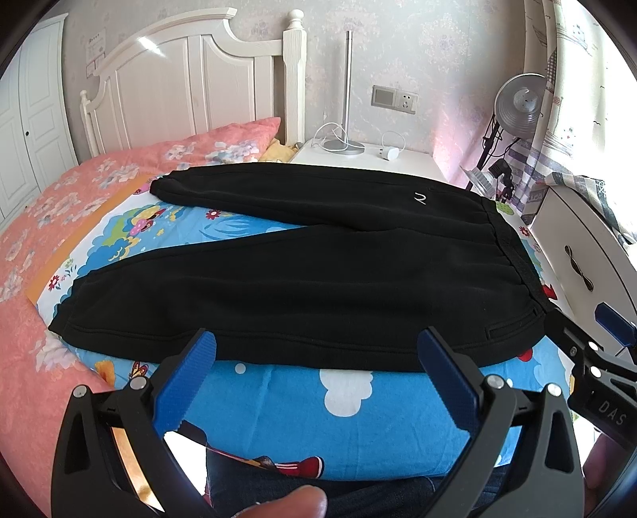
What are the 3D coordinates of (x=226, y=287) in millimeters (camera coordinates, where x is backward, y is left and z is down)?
(-308, 122, 30)

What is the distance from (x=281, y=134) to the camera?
0.90 metres

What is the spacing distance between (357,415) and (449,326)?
0.15 m

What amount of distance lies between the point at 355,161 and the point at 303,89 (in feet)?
1.24

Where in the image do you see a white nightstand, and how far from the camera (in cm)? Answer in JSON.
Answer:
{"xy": [370, 159], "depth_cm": 76.4}

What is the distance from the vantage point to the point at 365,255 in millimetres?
349

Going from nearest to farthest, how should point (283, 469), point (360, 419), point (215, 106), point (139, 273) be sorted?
point (283, 469), point (360, 419), point (139, 273), point (215, 106)

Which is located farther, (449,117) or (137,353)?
(449,117)

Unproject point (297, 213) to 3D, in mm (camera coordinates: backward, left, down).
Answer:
(-426, 39, -88)

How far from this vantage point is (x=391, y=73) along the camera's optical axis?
69.1 cm

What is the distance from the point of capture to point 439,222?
0.40 metres

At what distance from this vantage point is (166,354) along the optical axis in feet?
0.80

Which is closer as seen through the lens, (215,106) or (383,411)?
(383,411)

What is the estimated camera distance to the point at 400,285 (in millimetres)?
298

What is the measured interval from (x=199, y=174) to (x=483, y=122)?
104.8cm

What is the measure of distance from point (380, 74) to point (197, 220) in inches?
32.24

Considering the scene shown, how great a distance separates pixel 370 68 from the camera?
2.282 feet

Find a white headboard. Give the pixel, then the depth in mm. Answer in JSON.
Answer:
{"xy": [191, 80], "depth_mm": 750}

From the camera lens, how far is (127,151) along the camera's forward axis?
0.92 m

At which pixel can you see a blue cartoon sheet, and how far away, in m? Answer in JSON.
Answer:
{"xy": [350, 403], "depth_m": 0.225}
